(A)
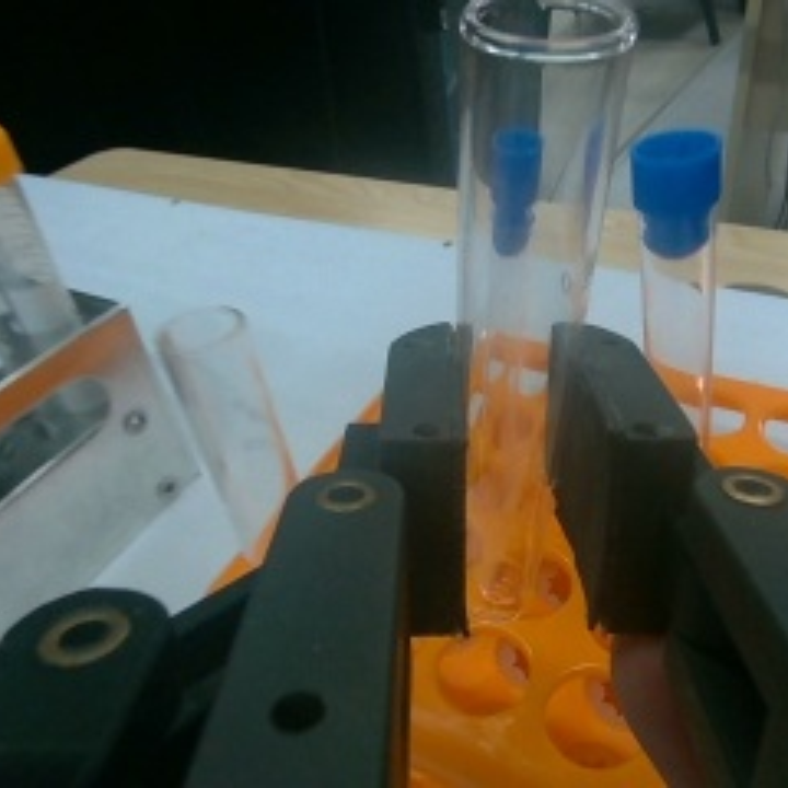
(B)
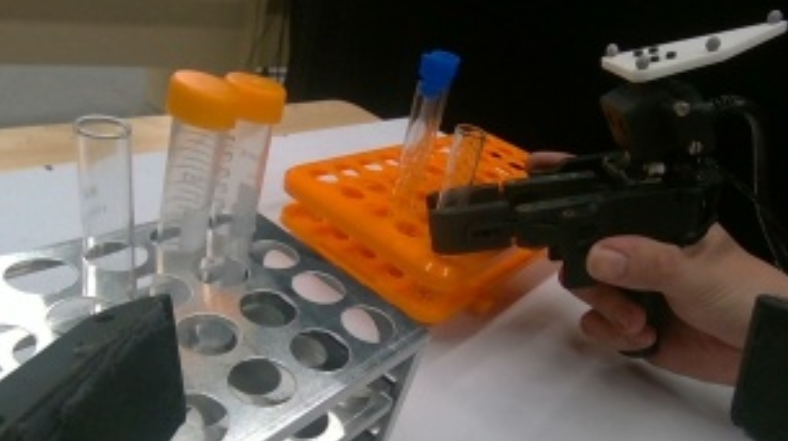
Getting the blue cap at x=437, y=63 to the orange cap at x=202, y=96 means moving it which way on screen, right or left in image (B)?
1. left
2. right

1. left

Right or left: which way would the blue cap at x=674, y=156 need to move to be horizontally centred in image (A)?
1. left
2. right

1. left

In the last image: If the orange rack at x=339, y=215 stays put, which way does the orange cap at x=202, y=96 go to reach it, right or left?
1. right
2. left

1. right

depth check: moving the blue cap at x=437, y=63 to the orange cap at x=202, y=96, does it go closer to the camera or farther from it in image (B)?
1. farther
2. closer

2. closer

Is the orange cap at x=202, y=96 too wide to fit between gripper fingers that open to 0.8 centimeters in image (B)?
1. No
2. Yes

2. Yes

